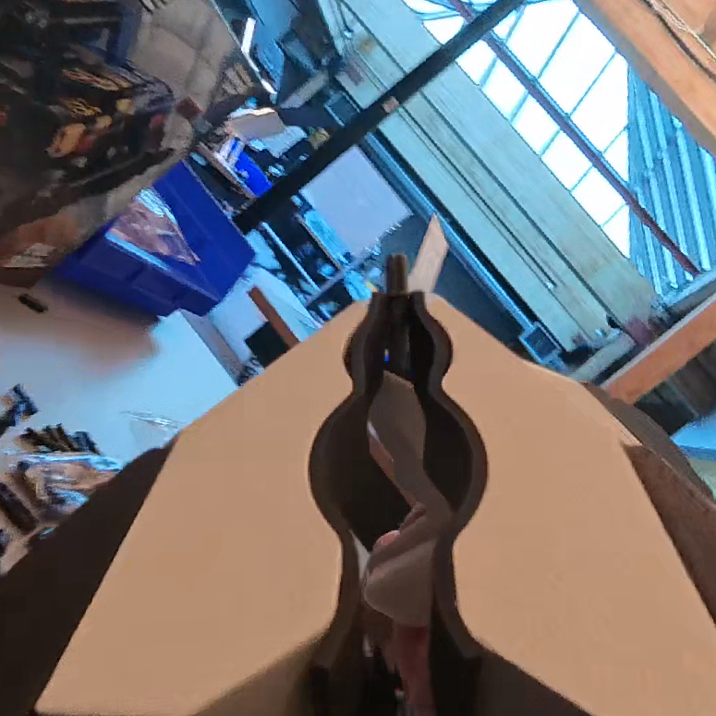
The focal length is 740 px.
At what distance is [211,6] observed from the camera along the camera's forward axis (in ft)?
1.170

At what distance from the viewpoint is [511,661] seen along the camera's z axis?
66 millimetres

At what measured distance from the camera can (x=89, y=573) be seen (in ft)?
0.258

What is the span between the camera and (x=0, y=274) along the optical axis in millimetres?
433
